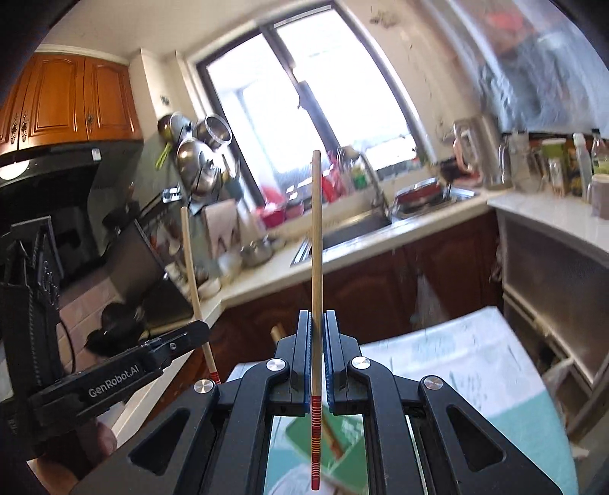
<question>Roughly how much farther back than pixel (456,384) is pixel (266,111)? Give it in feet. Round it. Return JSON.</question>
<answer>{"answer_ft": 4}</answer>
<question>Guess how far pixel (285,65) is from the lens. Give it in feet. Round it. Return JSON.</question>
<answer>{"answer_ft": 4}</answer>
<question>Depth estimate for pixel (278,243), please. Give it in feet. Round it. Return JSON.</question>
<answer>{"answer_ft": 5}</answer>
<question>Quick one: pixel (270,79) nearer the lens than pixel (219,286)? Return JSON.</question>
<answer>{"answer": false}</answer>
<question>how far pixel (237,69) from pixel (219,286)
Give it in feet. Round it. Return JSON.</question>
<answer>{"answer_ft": 6}</answer>
